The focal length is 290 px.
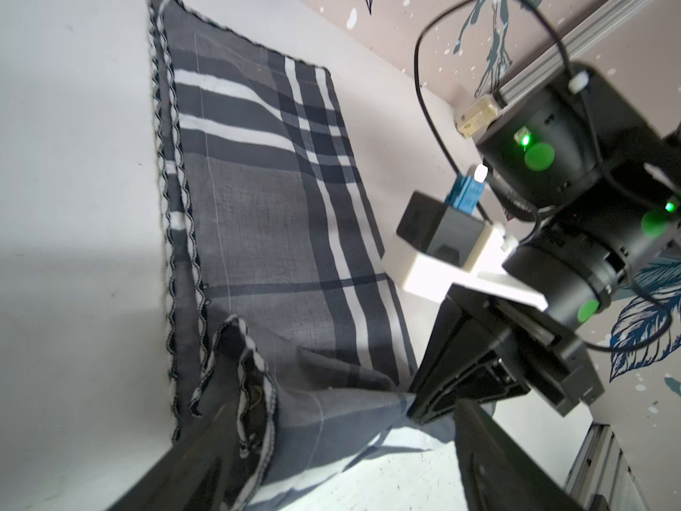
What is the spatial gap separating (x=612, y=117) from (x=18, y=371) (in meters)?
0.30

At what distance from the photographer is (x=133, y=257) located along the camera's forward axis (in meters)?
0.18

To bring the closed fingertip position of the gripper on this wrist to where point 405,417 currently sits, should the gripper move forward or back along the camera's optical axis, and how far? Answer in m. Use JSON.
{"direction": "forward", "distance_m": 0.091}

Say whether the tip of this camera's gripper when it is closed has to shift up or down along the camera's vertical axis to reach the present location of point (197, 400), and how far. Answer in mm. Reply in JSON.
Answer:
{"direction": "down", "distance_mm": 28}

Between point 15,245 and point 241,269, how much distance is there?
112 mm

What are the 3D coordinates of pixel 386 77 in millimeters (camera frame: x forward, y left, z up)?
(527, -86, 312)

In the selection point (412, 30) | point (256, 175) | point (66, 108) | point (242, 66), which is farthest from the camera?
point (412, 30)

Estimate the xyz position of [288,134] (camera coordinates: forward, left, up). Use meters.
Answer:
(0.300, 0.054, 0.119)

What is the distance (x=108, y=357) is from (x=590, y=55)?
912 millimetres

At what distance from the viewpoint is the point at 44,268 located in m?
0.15

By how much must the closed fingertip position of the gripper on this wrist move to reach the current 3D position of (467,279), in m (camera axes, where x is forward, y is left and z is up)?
(0.048, -0.062, 0.037)

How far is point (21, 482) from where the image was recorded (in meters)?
0.12

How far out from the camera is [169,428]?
15.8 cm

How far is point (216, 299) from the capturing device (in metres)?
0.19

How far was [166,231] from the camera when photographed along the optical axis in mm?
192

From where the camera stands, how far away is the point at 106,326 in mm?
157

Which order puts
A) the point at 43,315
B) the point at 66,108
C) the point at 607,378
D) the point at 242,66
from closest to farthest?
1. the point at 43,315
2. the point at 66,108
3. the point at 242,66
4. the point at 607,378

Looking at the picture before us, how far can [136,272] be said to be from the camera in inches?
6.84

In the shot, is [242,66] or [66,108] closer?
[66,108]

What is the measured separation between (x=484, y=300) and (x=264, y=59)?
32.5cm

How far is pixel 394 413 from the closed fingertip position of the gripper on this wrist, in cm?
9.3

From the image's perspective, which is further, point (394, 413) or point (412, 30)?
point (412, 30)

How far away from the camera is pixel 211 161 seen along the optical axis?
0.759 feet

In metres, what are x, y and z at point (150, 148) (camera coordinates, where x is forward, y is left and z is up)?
(0.206, 0.135, 0.071)

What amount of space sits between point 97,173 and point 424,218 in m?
0.20

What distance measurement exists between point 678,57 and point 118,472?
920 mm

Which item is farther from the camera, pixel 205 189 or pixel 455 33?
pixel 455 33
